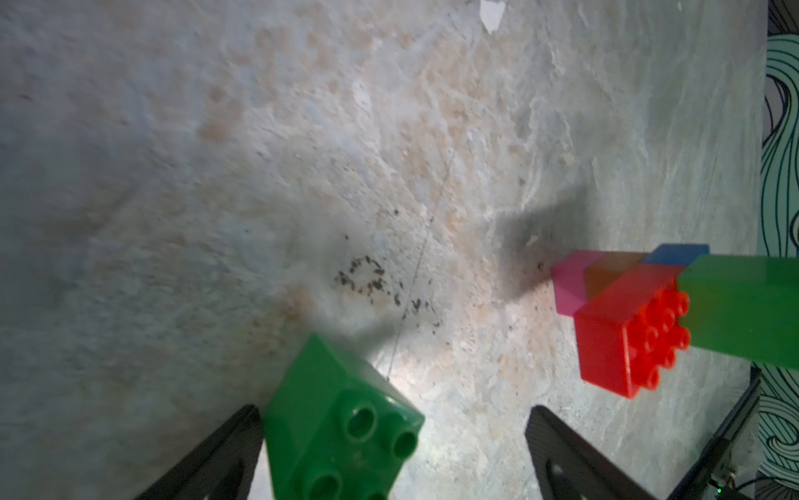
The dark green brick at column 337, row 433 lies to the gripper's left.
